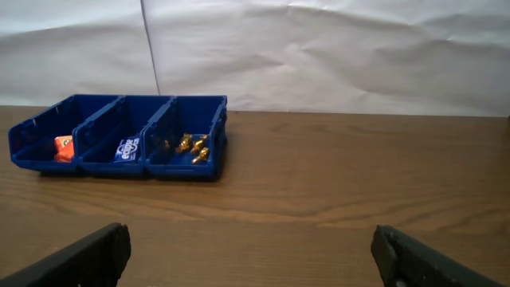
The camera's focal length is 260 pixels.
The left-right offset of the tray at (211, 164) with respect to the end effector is 0.065 m to the left.
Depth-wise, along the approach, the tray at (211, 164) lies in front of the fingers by 0.241 m.
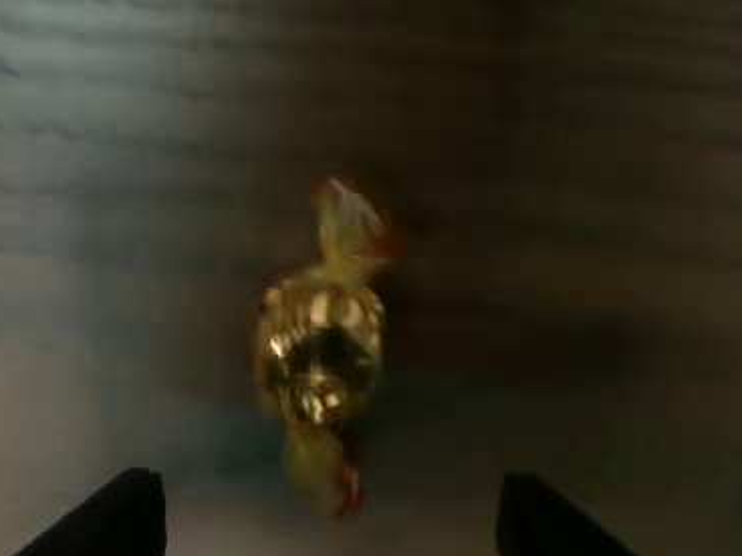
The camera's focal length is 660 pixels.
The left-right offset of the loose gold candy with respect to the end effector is 0.003 m to the left.
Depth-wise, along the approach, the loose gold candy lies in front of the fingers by 0.005 m.
